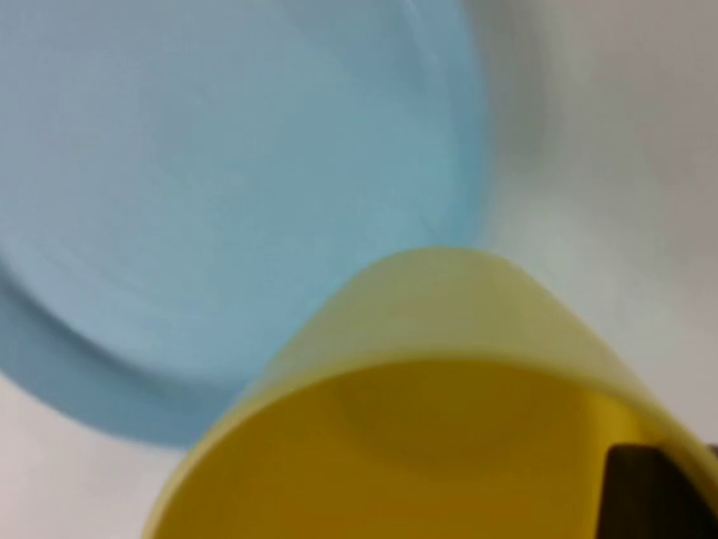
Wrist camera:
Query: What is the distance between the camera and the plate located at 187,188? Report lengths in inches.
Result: ~10.1 in
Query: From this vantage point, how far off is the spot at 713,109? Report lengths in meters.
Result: ~0.235 m
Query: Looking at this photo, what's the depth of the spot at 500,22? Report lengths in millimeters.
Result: ~234 mm
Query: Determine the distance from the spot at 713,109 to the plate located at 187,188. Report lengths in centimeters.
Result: ~16.5 cm
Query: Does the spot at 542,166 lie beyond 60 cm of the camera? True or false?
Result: False
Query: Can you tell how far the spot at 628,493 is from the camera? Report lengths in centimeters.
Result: ~10.0 cm
